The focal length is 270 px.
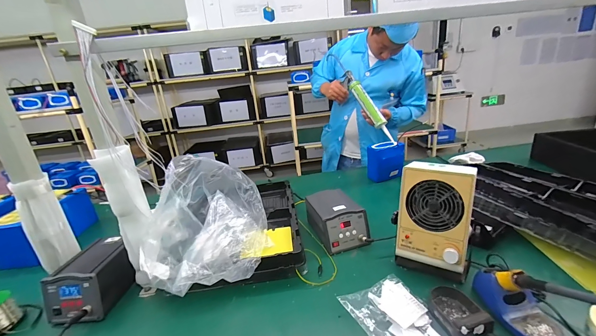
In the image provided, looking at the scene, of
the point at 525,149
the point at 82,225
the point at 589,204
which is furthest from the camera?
the point at 525,149

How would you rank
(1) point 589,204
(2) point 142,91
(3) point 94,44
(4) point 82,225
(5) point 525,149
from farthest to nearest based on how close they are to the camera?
(2) point 142,91
(5) point 525,149
(4) point 82,225
(1) point 589,204
(3) point 94,44

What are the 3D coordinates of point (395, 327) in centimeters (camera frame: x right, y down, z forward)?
(17.7, 29.2, 49.7)

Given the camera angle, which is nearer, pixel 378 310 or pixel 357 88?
pixel 378 310

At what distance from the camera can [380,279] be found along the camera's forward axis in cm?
62.0

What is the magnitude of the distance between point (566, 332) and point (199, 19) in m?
0.852

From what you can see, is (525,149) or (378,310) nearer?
(378,310)

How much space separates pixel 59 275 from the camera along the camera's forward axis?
1.961 ft

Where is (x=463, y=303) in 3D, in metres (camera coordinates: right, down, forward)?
(0.325, 0.266, 0.535)

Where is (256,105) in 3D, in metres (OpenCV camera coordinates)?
(-0.411, -0.618, 2.682)

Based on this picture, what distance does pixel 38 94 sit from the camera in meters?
1.536

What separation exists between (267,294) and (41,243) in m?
0.530

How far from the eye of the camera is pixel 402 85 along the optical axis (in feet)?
3.871

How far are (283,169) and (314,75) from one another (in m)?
1.582

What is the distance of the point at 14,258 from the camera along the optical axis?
2.842ft

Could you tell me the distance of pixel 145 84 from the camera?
2.514m

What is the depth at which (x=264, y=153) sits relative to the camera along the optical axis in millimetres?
2866

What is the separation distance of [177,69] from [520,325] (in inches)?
109.08

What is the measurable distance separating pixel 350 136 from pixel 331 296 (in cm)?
85.3

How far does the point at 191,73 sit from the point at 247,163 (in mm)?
996

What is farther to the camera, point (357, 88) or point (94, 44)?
point (357, 88)

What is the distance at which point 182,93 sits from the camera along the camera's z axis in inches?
105.14

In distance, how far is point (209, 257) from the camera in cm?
65.4
